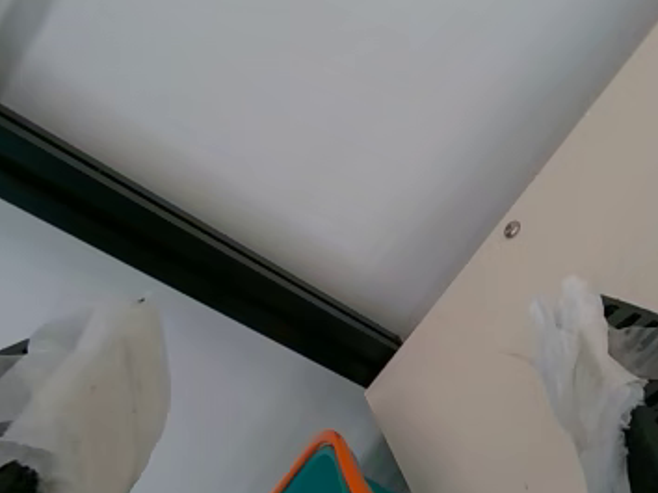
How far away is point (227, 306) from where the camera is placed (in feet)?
1.712

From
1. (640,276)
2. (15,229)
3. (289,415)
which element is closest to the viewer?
(640,276)

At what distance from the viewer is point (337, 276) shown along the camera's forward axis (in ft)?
1.924

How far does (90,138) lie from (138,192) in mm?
48

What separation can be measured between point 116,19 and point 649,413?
46.2 centimetres

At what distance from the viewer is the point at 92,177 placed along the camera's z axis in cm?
47.3

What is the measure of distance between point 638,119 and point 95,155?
363 mm

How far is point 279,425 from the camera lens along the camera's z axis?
2.050 feet

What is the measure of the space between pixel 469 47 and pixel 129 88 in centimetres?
23.8

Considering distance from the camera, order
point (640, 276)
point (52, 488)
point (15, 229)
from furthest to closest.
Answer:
point (15, 229) > point (640, 276) > point (52, 488)

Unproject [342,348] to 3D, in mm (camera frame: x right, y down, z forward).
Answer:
(11, 79, 557)

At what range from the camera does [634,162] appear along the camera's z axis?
0.452 meters

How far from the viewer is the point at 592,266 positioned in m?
0.436

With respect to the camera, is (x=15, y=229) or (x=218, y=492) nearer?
(x=15, y=229)

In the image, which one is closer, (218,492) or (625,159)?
(625,159)

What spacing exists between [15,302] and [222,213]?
15.5 cm

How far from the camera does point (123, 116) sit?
50.8cm

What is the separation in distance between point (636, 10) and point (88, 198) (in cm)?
41.6

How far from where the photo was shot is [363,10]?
0.511 metres

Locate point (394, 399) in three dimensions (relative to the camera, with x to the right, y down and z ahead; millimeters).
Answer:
(49, 113, 528)

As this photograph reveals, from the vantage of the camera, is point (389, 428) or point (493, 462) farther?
point (389, 428)

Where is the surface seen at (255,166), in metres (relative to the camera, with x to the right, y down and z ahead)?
(-0.051, -0.057, 0.539)

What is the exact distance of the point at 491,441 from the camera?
42.8 cm
